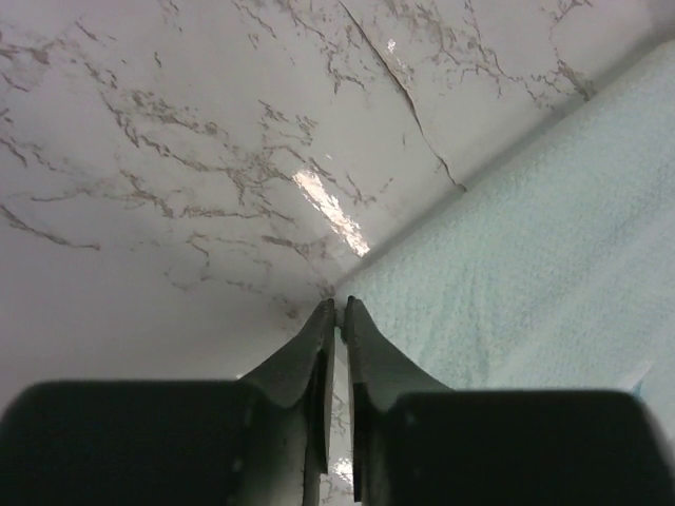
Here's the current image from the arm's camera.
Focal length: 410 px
- As seen in the photo, which lies farther from the camera: the spot at <654, 155> or the spot at <231, 117>?
- The spot at <654, 155>
- Quick one: depth of the spot at <149, 230>?
- 126 mm
- Next: the spot at <226, 212> or the spot at <650, 104>, which is closer to the camera?
- The spot at <226, 212>
- What's the camera's distance to the spot at <434, 76>?
- 155 mm
- What is the distance between the camera and the spot at <612, 289>?
- 213 mm
- I'm wondering how far the spot at <650, 104> is from the spot at <226, 212>.
- 203 mm
- I'd like to know the distance between the spot at <654, 155> and the spot at <231, 117>.
- 203 mm
